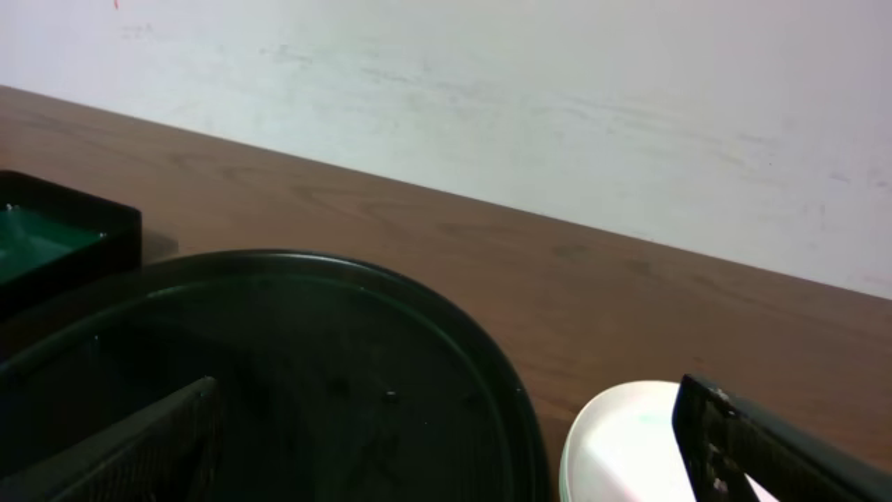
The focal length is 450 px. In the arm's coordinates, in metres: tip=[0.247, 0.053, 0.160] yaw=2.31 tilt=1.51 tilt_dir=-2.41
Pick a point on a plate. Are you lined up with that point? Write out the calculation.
Plate: at (629, 446)
Spot straight below the gripper: below the image
Error right in the image ≈ 0.144 m
Error up in the image ≈ 0.138 m
Image right, in the arm's axes = (cos(yaw), sin(yaw)) = (cos(2.31), sin(2.31)) = (-0.674, 0.739)
Image up, in the arm's axes = (-sin(yaw), cos(yaw)) = (-0.739, -0.674)
Move = error right × image right + error up × image up = 0.144 × (-0.674, 0.739) + 0.138 × (-0.739, -0.674) = (-0.199, 0.013) m
Target = tip + move = (0.247, 0.053) + (-0.199, 0.013) = (0.048, 0.066) m
Distance to move = √((-0.199)² + 0.013²) = 0.199 m
Lined up (within 0.02 m)? 0.199 ≥ 0.02, so no
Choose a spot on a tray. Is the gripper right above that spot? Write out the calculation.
Tray: at (349, 377)
Spot straight below the gripper: below the image
Error right in the image ≈ -0.051 m
Error up in the image ≈ 0.177 m
Image right, in the arm's axes = (cos(yaw), sin(yaw)) = (cos(2.31), sin(2.31)) = (-0.674, 0.739)
Image up, in the arm's axes = (-sin(yaw), cos(yaw)) = (-0.739, -0.674)
Move = error right × image right + error up × image up = -0.051 × (-0.674, 0.739) + 0.177 × (-0.739, -0.674) = (-0.096, -0.157) m
Target = tip + move = (0.247, 0.053) + (-0.096, -0.157) = (0.151, -0.104) m
Distance to move = √((-0.096)² + (-0.157)²) = 0.184 m
Lined up (within 0.02 m)? 0.184 ≥ 0.02, so no
